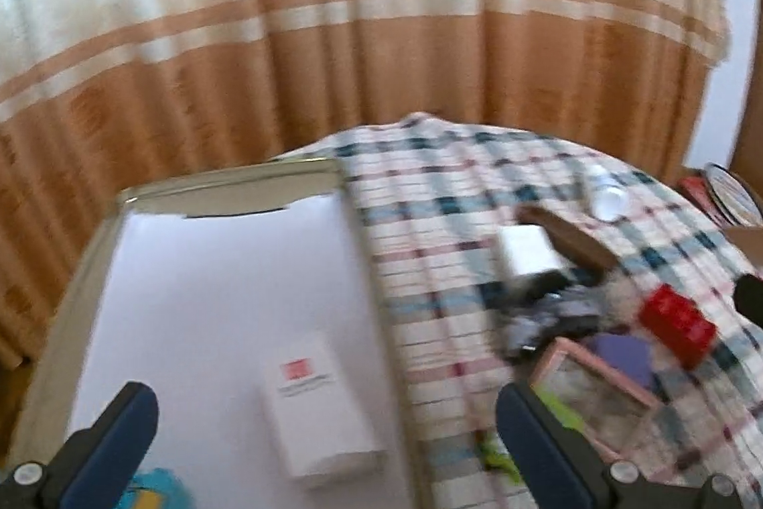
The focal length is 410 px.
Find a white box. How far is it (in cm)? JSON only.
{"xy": [327, 441], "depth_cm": 16.9}
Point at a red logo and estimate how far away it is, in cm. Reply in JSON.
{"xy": [297, 368], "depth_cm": 20.1}
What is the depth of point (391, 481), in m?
0.175
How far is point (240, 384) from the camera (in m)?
0.224
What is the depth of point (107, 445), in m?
0.077
